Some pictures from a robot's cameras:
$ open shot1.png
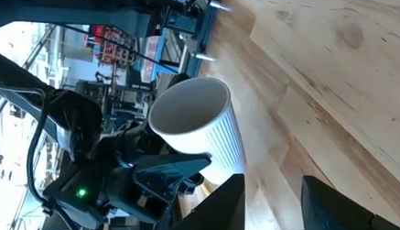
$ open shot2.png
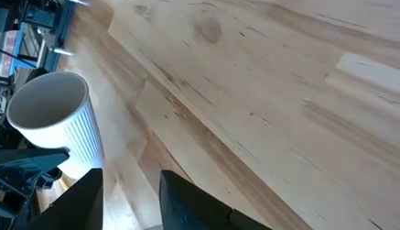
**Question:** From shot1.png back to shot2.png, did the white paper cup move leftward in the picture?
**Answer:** yes

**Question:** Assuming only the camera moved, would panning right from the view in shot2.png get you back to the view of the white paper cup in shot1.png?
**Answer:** no

